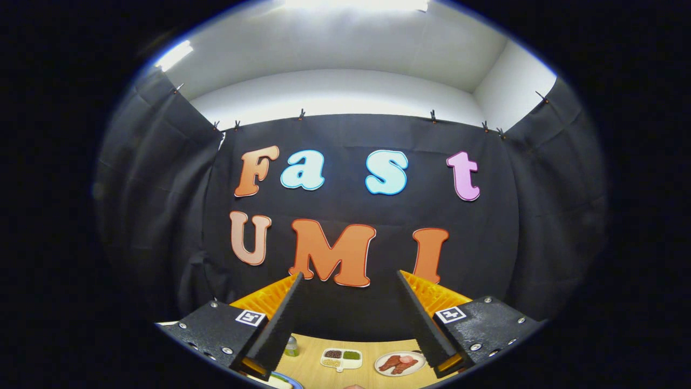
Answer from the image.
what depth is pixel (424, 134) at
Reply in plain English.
In camera coordinates, pixel (424, 134) has a depth of 864mm.
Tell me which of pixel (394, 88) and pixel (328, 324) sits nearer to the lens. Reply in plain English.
Looking at pixel (394, 88) and pixel (328, 324), the camera sits closer to pixel (328, 324).
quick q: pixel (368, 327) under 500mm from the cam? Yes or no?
no
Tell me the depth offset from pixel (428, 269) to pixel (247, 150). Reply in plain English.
Taking pixel (428, 269) as the reference, pixel (247, 150) is farther away by 302mm.
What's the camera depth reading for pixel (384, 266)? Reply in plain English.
The camera depth at pixel (384, 266) is 669mm.
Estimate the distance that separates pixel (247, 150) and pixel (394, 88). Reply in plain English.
The segment joining pixel (247, 150) and pixel (394, 88) has a length of 1595mm.
